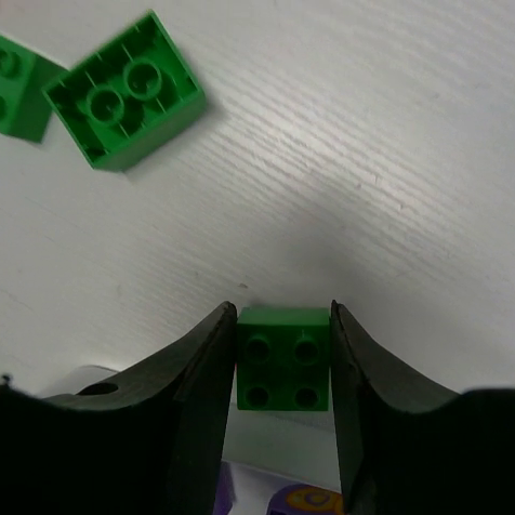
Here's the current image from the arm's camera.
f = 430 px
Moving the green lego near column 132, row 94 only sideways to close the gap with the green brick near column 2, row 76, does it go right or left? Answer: left
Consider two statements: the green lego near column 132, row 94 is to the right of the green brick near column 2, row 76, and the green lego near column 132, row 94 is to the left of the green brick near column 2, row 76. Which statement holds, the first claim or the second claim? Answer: the first claim
